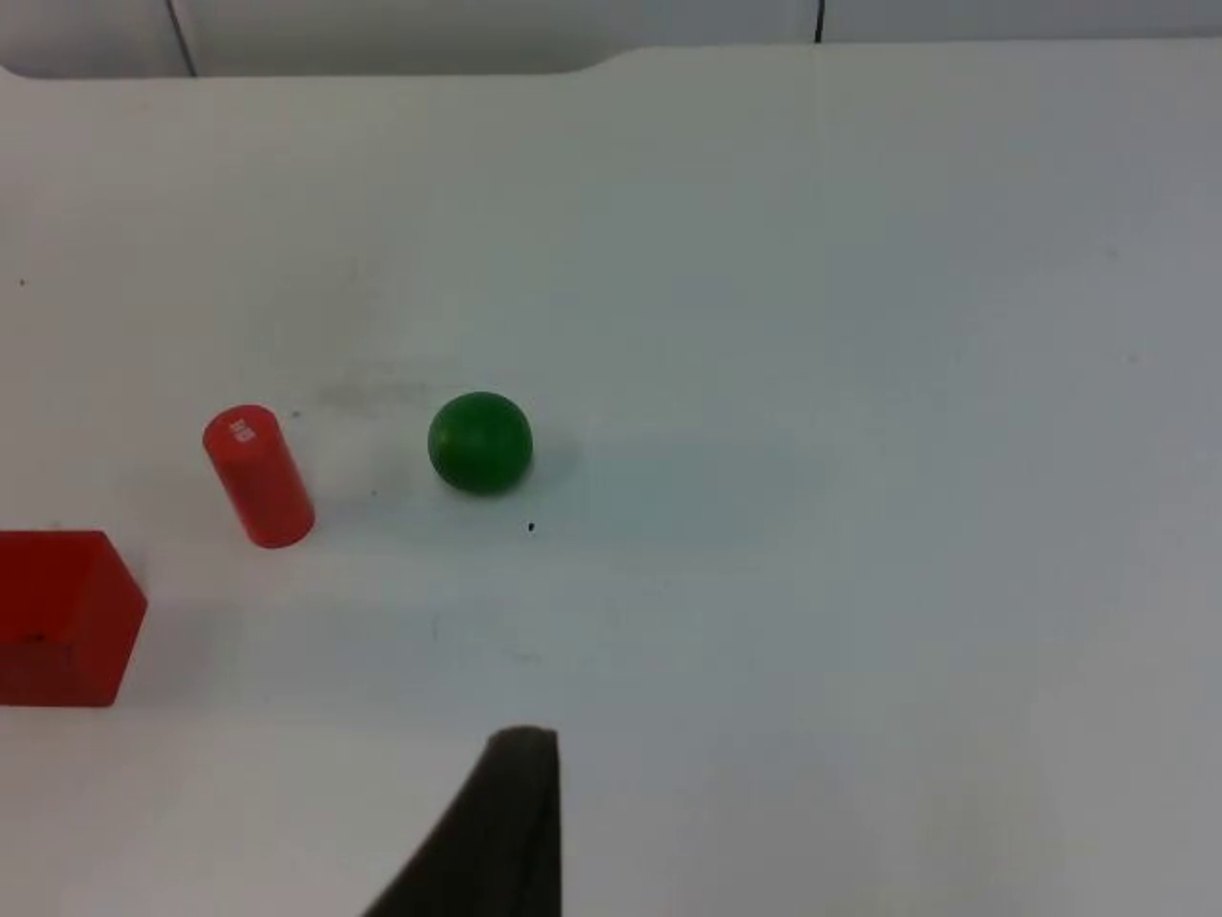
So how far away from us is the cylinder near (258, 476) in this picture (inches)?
17.7in
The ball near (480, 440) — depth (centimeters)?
47.4cm
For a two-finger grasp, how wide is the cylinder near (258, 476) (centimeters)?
2.8cm
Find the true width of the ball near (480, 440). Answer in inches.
1.7in
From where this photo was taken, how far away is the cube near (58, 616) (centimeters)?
40.9cm
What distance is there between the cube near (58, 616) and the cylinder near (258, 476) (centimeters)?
8.6cm
